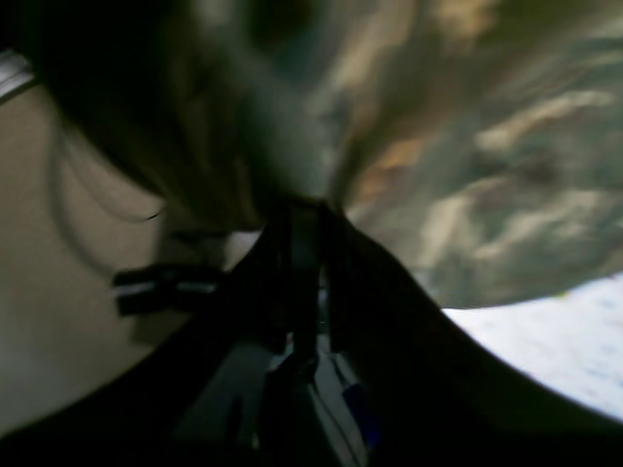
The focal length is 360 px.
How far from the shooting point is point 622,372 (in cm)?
28.3

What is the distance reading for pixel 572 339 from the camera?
0.794 ft

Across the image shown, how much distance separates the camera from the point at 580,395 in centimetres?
27.1

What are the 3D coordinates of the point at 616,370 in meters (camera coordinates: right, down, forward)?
(0.244, 0.109, 0.279)

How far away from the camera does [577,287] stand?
0.220 meters

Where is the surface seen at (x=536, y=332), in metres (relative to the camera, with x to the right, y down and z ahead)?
(0.144, 0.063, 0.225)

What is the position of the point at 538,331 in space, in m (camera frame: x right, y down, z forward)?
(0.145, 0.063, 0.225)

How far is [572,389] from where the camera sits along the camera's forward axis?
0.264 m

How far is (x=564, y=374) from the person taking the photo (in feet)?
0.830

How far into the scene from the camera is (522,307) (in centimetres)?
21.0

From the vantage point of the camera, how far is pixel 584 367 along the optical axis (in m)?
0.260

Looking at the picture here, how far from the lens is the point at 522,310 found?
0.698ft
